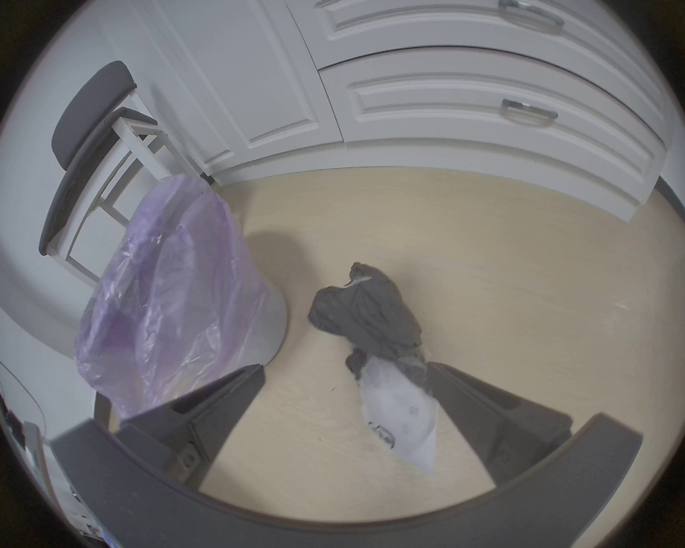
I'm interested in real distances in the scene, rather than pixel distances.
Distance of the point at x=416, y=382 relative to the point at x=275, y=137? A rough figure will do. -> They're about 0.65 metres apart.
The point at x=416, y=382 and the point at x=452, y=391: which is further from the camera? -> The more distant is the point at x=416, y=382.
Which sits closer to the camera, the point at x=330, y=123 or the point at x=313, y=187, in this frame? -> Pretty sure it's the point at x=330, y=123.
